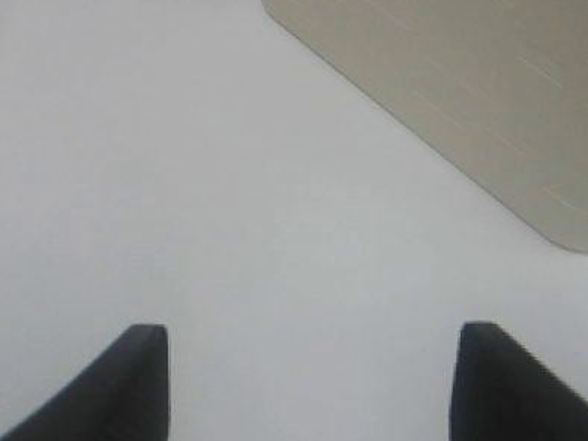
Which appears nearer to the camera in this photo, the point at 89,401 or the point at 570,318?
the point at 89,401

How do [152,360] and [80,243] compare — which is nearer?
[152,360]

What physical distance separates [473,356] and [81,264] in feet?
1.11

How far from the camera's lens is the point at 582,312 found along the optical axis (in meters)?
0.40

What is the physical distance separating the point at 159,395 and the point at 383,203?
13.23 inches

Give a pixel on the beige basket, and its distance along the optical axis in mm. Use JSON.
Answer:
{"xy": [536, 44], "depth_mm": 338}

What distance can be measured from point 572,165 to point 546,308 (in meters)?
0.08

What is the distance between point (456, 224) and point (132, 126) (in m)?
0.21

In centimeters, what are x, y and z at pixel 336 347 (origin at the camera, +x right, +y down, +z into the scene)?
(2.2, 6.4, 38.5)

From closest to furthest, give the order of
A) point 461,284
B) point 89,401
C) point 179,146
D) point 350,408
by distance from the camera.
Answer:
point 89,401 → point 350,408 → point 461,284 → point 179,146

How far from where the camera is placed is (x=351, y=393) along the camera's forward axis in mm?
370

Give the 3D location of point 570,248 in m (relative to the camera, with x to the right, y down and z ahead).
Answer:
(0.154, 0.015, 0.417)

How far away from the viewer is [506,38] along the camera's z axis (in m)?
0.35

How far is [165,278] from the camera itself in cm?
41.0

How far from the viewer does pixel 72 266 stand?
415mm

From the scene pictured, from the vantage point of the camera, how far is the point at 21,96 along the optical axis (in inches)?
19.40

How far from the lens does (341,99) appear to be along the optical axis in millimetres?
492

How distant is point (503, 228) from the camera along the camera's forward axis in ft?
1.41
